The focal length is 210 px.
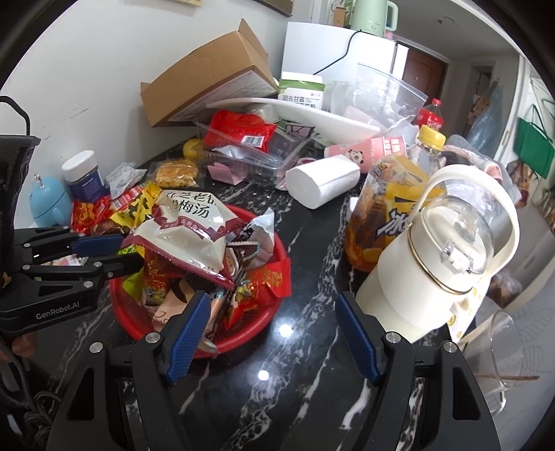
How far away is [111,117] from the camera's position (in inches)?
11.85

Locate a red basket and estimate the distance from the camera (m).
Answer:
[138, 322], 0.143 m

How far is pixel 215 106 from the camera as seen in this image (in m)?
0.369

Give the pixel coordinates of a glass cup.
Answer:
(503, 347)

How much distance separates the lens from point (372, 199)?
0.212m

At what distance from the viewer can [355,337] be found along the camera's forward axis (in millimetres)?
82

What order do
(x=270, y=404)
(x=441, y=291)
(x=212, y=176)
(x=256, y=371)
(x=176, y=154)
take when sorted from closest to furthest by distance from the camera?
1. (x=441, y=291)
2. (x=270, y=404)
3. (x=256, y=371)
4. (x=212, y=176)
5. (x=176, y=154)

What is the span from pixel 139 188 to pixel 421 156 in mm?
441

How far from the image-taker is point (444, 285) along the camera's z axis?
0.378 ft

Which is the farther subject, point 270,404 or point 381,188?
point 381,188

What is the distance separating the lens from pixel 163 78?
0.276 m

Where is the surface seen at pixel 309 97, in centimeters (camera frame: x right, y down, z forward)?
(10.2, -38.9, 49.9)

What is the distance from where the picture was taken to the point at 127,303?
15.6 cm

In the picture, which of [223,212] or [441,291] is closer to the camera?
[441,291]

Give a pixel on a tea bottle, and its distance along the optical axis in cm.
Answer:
(388, 208), 19.3 cm

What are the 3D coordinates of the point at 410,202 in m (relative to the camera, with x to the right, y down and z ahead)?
(0.137, -0.035, 0.178)

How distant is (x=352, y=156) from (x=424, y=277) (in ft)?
1.088

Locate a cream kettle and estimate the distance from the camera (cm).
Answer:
(433, 263), 11.8 cm

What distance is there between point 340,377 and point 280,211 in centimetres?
25.7

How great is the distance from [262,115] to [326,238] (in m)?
0.321

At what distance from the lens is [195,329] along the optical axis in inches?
3.50
